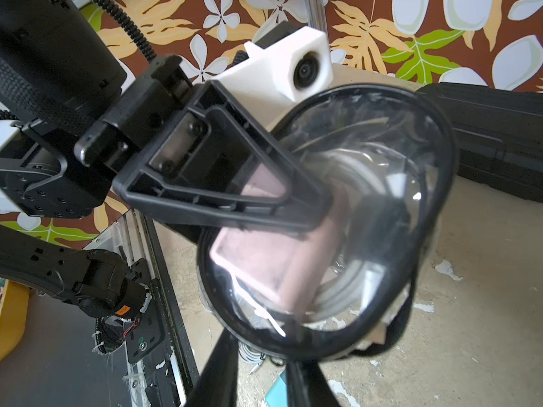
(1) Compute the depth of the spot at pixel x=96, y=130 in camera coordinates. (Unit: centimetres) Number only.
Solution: 9.6
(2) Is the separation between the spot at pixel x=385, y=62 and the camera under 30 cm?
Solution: no
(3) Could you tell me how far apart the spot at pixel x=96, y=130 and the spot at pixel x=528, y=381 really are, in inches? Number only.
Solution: 17.0
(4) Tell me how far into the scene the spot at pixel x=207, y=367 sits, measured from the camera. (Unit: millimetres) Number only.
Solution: 69
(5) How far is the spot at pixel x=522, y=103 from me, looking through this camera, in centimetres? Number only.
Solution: 36.7
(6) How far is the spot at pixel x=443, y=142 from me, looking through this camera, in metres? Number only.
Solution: 0.077
